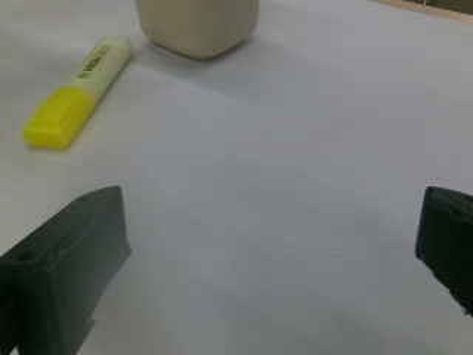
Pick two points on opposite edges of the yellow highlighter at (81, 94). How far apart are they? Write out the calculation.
Actual size ~ 2.3 cm
Edges: (65, 82), (95, 104)
Size in pixels = sqrt((95 - 65)**2 + (104 - 82)**2) = 37 px
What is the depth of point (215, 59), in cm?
25.6
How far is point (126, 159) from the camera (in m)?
0.177
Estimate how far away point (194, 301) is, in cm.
12.4
